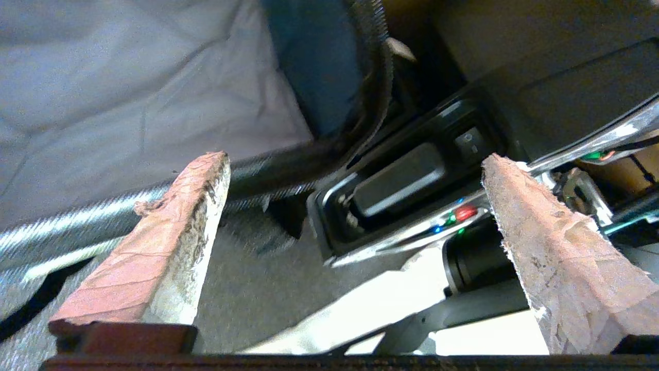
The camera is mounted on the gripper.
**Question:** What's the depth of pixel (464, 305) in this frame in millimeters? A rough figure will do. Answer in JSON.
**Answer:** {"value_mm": 394}

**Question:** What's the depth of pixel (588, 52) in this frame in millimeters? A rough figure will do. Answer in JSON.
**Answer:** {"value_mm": 244}

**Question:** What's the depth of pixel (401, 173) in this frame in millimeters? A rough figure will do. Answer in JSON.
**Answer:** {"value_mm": 287}

